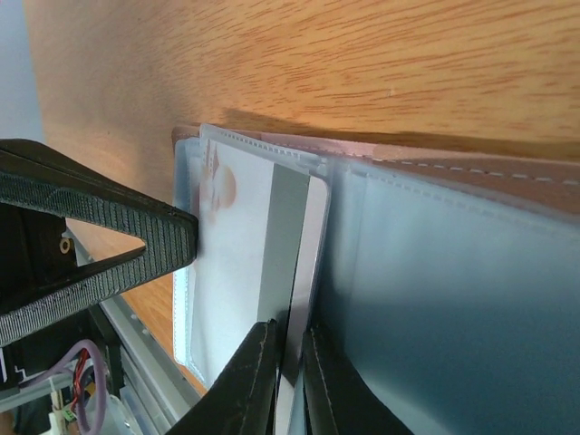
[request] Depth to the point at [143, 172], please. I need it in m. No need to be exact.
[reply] 0.19
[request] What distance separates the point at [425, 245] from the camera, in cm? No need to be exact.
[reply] 7
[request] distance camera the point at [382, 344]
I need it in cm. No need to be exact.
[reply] 8
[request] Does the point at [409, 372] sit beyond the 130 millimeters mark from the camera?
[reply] No.
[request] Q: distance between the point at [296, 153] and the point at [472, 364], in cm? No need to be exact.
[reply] 6
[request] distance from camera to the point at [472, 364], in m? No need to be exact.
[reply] 0.06
